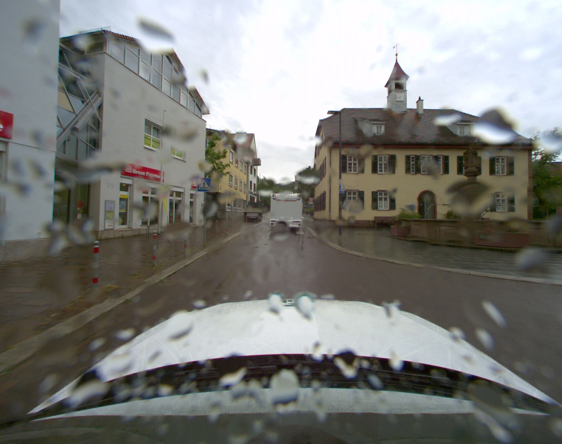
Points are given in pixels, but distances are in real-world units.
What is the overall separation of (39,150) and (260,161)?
42.4 meters

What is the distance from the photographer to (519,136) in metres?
19.9

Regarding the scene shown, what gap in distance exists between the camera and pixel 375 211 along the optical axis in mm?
20019

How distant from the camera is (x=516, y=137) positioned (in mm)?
19339

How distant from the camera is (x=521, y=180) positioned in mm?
19235

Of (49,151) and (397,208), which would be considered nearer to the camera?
(49,151)

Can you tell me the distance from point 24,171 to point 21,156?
1.27 ft

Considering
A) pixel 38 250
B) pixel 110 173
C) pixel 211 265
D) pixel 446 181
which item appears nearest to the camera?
pixel 211 265

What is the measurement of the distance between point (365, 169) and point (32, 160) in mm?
19523

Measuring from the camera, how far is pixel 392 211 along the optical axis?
19.5m

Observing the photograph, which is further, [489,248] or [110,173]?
[110,173]

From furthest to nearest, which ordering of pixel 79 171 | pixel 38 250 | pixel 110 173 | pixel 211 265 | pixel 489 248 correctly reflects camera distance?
pixel 110 173 → pixel 79 171 → pixel 489 248 → pixel 38 250 → pixel 211 265

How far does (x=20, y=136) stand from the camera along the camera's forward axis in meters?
6.71

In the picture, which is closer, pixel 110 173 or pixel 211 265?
pixel 211 265

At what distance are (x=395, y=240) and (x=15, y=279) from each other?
13.3 meters

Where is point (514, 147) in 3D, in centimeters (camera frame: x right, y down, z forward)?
(1950, -612, 1891)

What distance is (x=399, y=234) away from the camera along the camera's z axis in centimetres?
1230

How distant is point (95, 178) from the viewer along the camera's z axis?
11383 mm

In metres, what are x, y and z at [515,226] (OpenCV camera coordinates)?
(8.82, 0.15, 8.70)

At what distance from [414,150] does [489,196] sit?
23.9 ft

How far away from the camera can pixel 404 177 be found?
65.0ft

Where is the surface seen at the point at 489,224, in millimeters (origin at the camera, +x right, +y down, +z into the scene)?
(7965, 101, 8866)

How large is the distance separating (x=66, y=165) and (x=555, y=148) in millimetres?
41458
